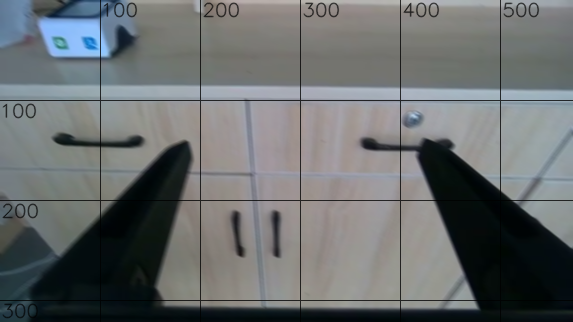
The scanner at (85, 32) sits 16.7 inches from the camera.
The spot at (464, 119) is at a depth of 16.6 inches.
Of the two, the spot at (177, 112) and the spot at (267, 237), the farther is the spot at (267, 237).
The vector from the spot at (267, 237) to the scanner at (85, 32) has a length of 18.1 inches.
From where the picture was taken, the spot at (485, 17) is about 26.9 inches away.
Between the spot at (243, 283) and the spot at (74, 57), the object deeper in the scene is the spot at (243, 283).
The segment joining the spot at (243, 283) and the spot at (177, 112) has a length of 19.0 inches.
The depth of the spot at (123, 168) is 18.5 inches.
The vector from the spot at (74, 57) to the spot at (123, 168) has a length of 7.3 inches.
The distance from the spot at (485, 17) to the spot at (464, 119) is 17.2 inches.
